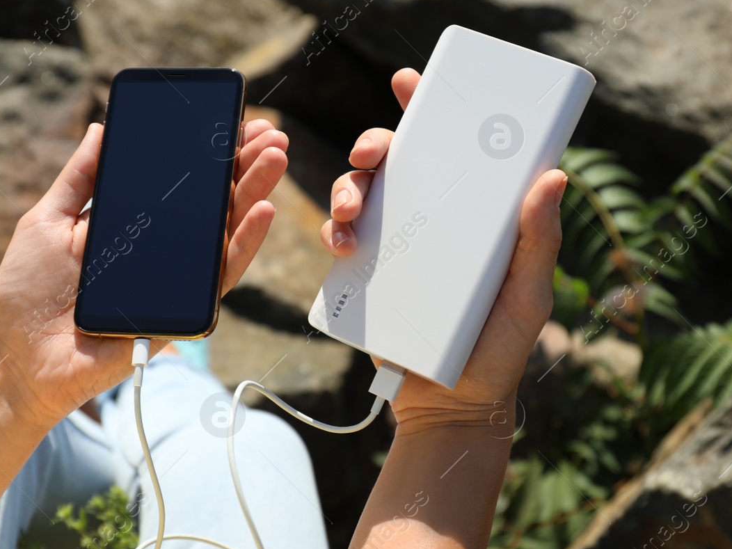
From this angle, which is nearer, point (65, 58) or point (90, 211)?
point (90, 211)

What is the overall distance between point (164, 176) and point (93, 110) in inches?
80.3

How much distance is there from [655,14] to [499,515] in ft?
6.94

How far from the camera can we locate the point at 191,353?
2.64 meters

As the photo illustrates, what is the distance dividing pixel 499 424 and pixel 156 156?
84cm

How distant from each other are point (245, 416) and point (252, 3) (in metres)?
3.22

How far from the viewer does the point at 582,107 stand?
4.81 ft

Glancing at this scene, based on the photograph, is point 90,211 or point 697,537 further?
point 697,537

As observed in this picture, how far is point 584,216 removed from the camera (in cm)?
266

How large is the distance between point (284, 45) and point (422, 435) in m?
2.91

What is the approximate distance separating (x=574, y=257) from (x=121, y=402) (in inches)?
87.7

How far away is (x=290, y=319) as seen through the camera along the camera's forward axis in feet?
10.3

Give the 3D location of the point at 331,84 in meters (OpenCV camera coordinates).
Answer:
(-0.17, -0.95, 3.79)

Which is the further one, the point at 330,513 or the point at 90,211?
the point at 330,513

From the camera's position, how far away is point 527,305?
134cm

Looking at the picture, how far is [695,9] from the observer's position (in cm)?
315

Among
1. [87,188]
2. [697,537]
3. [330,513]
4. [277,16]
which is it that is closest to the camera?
[87,188]

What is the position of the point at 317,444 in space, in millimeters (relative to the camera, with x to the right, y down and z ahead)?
(-183, 640, 2853)

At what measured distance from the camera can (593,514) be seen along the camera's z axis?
2.61 meters

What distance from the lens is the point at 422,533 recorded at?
1.22m

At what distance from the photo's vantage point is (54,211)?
4.83 ft

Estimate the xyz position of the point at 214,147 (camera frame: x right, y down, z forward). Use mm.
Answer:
(-302, -253, 1513)

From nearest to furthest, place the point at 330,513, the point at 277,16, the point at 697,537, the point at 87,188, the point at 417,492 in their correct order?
the point at 417,492 → the point at 87,188 → the point at 697,537 → the point at 330,513 → the point at 277,16
